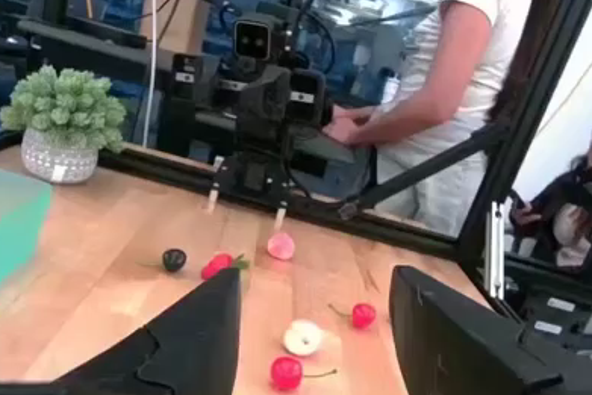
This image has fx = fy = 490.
Input: From the jaws, how far left or right is the dark berry near (174, 258)? Use millimeters.
Output: left: 111 mm
Input: Along the gripper's pointing direction, how far is the fingertip plane from the dark berry near (174, 258)? Use millimeters.
Output: 359 mm
